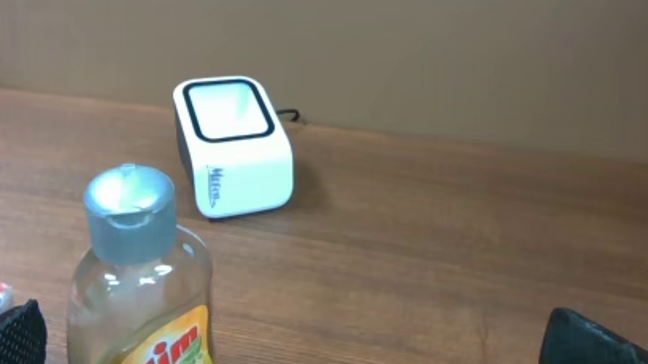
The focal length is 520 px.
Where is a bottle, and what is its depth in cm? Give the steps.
Pixel: (137, 328)
Opposite edges: (70, 301), (208, 296)
Size in the image = sqrt((208 - 70)**2 + (301 - 296)**2) = 138 px
Real size ~ 5.2 cm
Distance = focal length * real size / size in the image = 520 * 5.2 / 138 = 19.6 cm
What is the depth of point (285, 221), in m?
0.453
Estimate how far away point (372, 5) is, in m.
0.566
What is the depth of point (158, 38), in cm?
63.3
